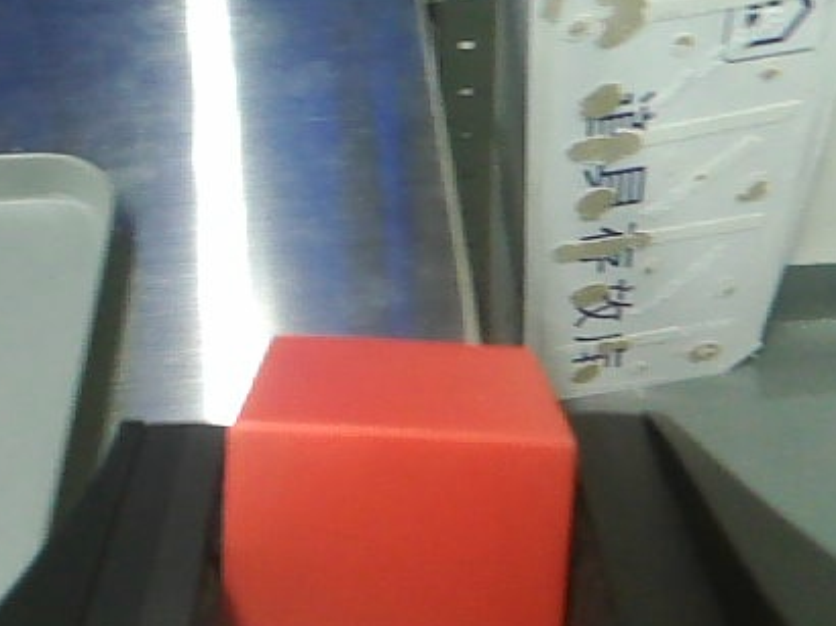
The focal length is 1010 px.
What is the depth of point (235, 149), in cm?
41.5
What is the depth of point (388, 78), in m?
0.442
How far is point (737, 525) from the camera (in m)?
0.085
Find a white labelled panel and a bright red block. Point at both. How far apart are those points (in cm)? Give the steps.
White labelled panel: pixel (698, 125), depth ≈ 94.8 cm
Bright red block: pixel (396, 523), depth ≈ 9.3 cm
Difference across the image ≈ 31.0 cm
Depth difference = 94.8 − 9.3 = 85.5 cm
Distance = √(difference across the image² + depth difference²) = √(31.0² + 85.5²) = 90.9 cm
